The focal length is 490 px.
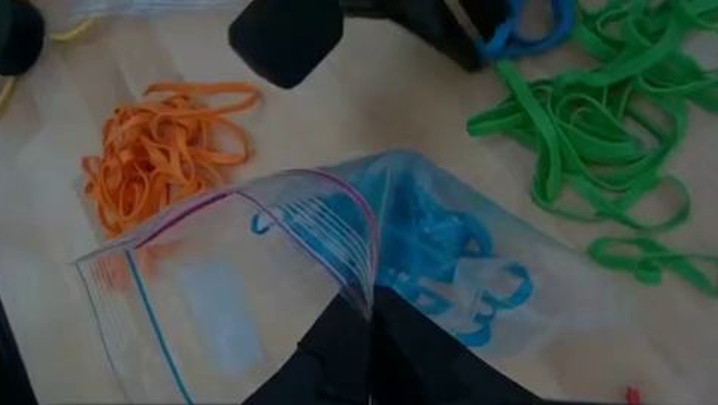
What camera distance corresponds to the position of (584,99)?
23.6 cm

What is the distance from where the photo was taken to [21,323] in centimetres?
36.6

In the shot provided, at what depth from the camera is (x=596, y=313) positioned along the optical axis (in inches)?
9.30

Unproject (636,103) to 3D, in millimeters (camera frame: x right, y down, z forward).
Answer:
(128, -45, 237)

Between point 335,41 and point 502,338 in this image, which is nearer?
point 335,41

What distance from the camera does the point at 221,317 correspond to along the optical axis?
304 mm

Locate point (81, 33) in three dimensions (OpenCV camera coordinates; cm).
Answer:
(-22.5, -13.7, 37.8)

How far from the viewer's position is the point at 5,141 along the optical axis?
39.7cm

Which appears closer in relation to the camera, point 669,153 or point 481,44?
point 669,153

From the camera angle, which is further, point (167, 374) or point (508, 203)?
point (167, 374)

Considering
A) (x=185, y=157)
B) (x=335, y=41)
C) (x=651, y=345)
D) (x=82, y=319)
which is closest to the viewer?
(x=335, y=41)

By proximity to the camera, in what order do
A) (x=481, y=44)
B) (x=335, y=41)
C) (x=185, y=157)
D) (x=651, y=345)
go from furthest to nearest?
1. (x=185, y=157)
2. (x=481, y=44)
3. (x=651, y=345)
4. (x=335, y=41)

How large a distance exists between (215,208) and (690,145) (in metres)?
0.259

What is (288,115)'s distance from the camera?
304mm

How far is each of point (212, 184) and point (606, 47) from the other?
0.767ft

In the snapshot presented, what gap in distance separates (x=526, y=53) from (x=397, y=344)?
0.734 feet

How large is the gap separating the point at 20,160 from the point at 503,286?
0.395m

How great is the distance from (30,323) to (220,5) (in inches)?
11.34

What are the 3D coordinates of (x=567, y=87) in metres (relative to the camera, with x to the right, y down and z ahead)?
(0.097, -0.054, 0.238)

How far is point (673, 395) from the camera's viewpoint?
222 mm

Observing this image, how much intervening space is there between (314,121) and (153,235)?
13.7 centimetres

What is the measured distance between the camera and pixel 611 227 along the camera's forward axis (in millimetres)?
238

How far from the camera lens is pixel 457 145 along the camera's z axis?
0.267m
